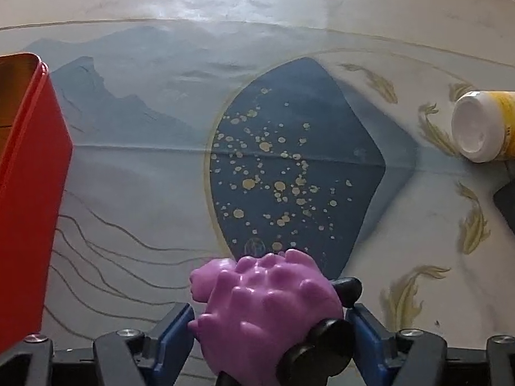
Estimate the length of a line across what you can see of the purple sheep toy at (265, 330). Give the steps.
Real size ~ 4.5 cm
Edge pixels: (198, 339), (346, 320)
Size in the image = sqrt((346 - 198)**2 + (339 - 320)**2) = 149 px
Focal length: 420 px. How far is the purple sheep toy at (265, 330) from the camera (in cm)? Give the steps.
Distance = focal length * real size / size in the image = 420 * 4.5 / 149 = 12.7 cm
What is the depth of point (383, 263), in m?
0.203
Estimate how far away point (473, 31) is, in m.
0.354
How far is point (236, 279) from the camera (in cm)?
12.8
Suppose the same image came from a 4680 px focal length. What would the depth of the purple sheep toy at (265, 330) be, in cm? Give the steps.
Distance = focal length * real size / size in the image = 4680 * 4.5 / 149 = 141.3 cm
